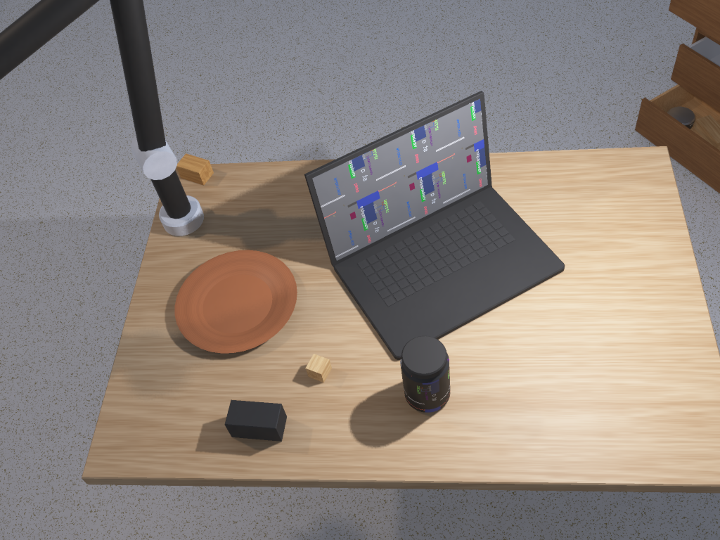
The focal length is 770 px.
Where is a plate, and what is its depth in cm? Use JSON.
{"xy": [235, 301], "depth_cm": 137.3}
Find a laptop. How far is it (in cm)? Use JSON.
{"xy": [426, 228], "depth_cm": 141.5}
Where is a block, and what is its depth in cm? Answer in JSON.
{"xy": [195, 169], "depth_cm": 153.8}
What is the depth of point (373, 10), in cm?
297.9
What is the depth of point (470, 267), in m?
1.351
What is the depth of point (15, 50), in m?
1.090
